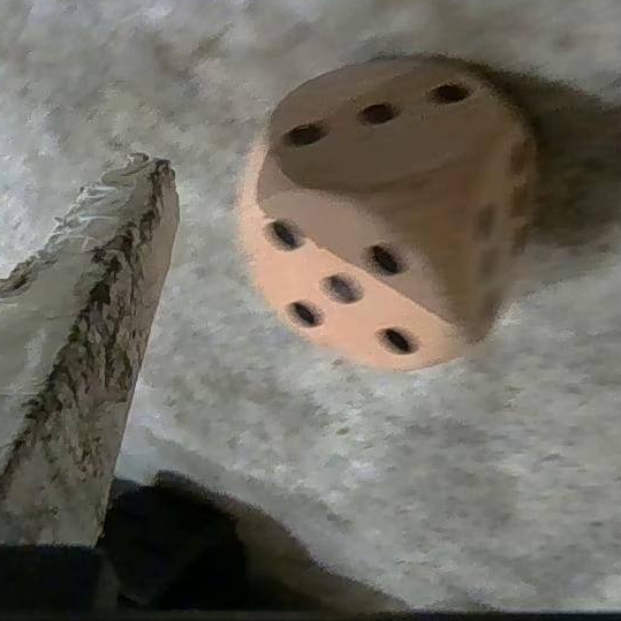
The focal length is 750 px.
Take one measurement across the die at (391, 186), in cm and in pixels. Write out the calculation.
True size ≈ 6.5 cm
Endpoints: (332, 349), (437, 60)
Size in pixels = √((437 − 332)² + (349 − 60)²) = 307 px
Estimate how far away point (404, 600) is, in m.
0.37
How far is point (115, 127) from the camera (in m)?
0.22
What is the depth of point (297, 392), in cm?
27.9
